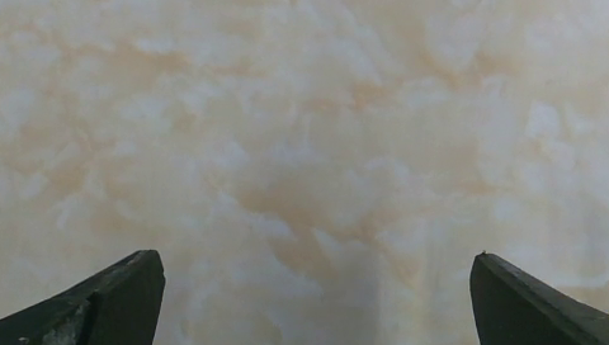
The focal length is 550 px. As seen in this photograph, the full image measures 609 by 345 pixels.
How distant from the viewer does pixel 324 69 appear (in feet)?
0.763

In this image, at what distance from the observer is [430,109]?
0.736ft

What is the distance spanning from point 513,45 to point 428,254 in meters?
0.101

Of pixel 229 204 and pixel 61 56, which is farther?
pixel 61 56

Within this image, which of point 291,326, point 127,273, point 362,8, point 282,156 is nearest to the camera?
point 127,273

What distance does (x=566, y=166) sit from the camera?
21.4cm

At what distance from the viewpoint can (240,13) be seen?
24.4 centimetres

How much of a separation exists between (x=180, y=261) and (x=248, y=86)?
0.077 m

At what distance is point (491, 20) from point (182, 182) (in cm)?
14.9

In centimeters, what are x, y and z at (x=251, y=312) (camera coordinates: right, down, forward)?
(-1.9, 5.1, 19.6)

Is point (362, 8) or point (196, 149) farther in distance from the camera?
point (362, 8)

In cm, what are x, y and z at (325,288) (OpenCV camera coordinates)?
(0.8, 4.2, 19.9)

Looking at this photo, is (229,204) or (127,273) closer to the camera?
(127,273)

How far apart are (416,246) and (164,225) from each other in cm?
9.6

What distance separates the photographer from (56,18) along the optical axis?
245mm

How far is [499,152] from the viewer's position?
0.712 feet

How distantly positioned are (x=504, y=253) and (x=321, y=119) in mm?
88

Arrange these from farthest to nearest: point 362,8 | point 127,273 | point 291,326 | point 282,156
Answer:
point 362,8
point 282,156
point 291,326
point 127,273

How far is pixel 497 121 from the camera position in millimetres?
222

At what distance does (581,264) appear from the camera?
0.657ft

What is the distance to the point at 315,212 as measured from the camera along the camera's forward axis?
0.209m

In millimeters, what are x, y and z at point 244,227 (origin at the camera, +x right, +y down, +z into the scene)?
(-23, 21, 208)

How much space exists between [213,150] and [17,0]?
0.389 ft
